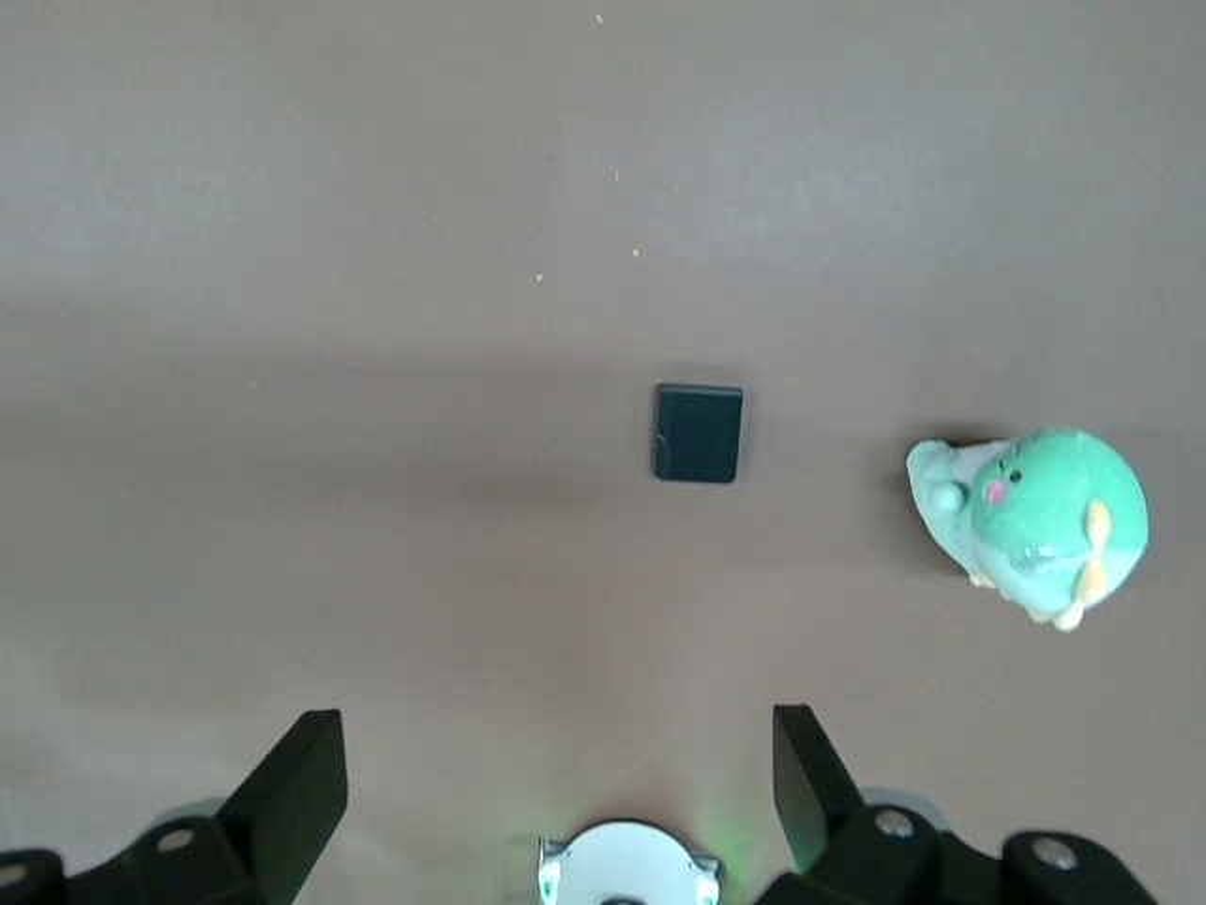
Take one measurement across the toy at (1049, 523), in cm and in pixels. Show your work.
True size ≈ 13.9 cm
Edge pixels: (978, 445), (1112, 591)
Size in the image = √((1112 − 978)² + (591 − 445)²) = 198 px
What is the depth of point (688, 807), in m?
0.737
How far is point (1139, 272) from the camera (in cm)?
57.4
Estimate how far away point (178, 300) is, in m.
0.648
